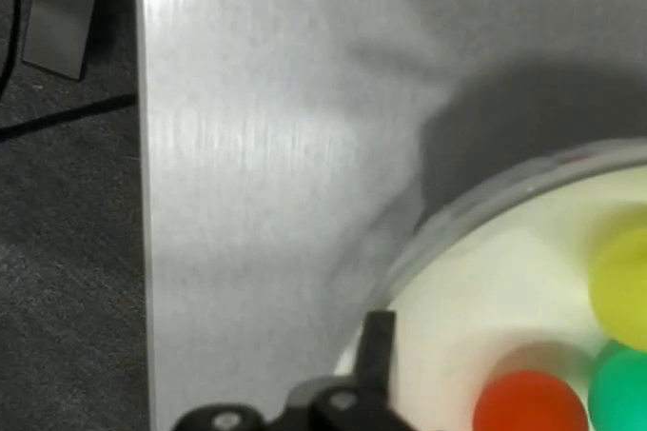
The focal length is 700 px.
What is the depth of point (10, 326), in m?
1.162
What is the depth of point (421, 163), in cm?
22.8
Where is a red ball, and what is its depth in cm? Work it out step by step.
Location: (528, 421)
Edge pixels: (473, 429), (588, 429)
Size in the image = 588 − 473 = 115 px
Real size ≈ 3.7 cm
Distance from the camera = focal length × real size ÷ size in the image = 700 × 3.7 ÷ 115 = 22.5 cm
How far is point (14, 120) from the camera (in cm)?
101.4
